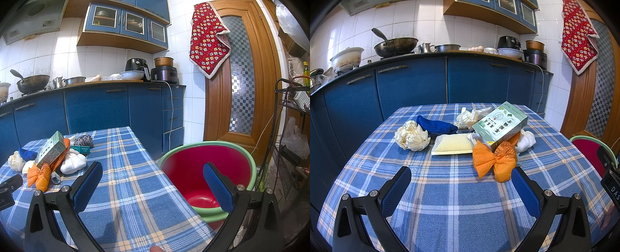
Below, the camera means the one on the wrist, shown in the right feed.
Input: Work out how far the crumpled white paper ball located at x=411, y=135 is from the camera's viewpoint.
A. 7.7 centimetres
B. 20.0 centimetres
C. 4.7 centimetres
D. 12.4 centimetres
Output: B. 20.0 centimetres
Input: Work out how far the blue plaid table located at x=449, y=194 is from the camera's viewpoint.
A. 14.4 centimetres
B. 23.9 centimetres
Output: A. 14.4 centimetres
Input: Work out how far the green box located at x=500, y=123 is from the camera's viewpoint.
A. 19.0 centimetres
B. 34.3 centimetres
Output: A. 19.0 centimetres
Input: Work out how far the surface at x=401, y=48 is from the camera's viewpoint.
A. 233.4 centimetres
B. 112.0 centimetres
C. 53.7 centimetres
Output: C. 53.7 centimetres
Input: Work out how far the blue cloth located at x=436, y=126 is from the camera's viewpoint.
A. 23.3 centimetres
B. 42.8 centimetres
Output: A. 23.3 centimetres
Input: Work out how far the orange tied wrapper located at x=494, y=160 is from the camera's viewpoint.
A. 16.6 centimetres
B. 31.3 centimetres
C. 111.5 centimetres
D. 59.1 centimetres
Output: A. 16.6 centimetres
